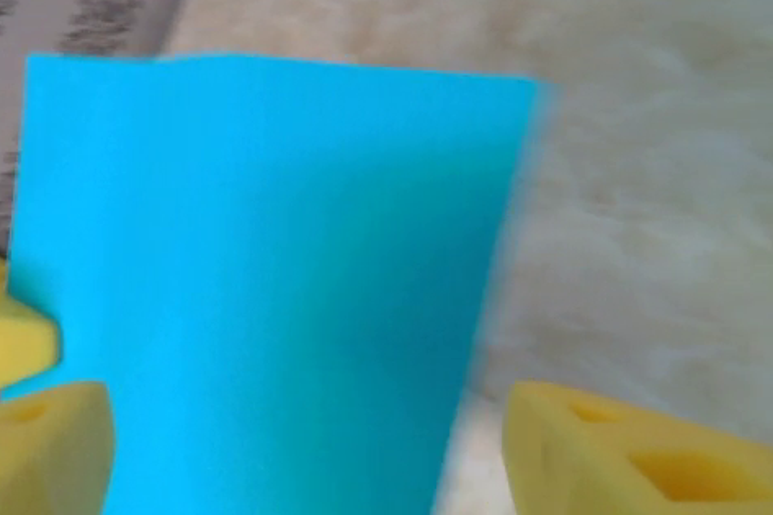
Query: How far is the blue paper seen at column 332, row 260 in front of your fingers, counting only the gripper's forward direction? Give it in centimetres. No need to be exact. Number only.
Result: 4
